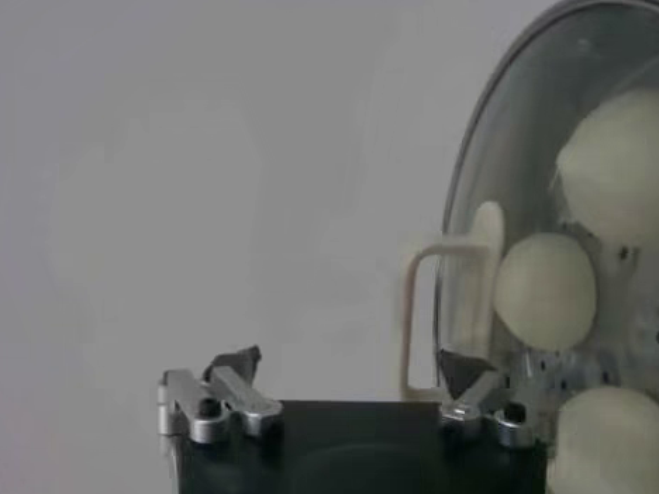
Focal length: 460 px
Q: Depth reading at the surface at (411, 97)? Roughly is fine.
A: Roughly 20 inches
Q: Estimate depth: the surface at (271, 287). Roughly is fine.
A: Roughly 20 inches
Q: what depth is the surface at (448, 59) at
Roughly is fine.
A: Roughly 20 inches
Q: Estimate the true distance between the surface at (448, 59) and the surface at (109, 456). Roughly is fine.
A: Roughly 23 inches
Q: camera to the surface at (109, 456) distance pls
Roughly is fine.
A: Roughly 21 inches
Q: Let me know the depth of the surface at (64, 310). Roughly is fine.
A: Roughly 20 inches
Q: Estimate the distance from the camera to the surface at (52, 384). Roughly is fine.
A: Roughly 21 inches
